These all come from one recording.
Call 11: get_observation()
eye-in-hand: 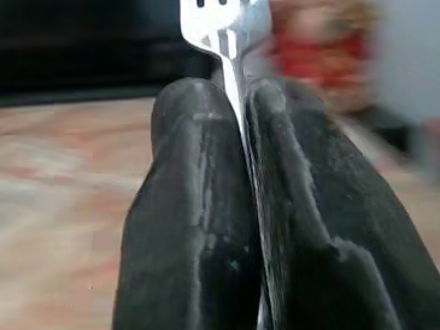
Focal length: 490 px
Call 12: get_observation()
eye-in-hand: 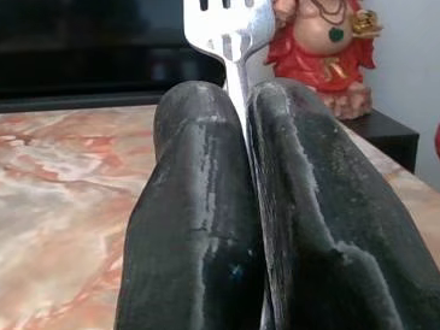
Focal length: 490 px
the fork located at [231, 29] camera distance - 12.2 cm
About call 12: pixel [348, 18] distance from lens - 130.9 cm
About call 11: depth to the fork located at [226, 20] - 11.4 cm
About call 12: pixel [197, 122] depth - 7.9 cm
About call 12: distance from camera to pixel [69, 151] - 70.0 cm
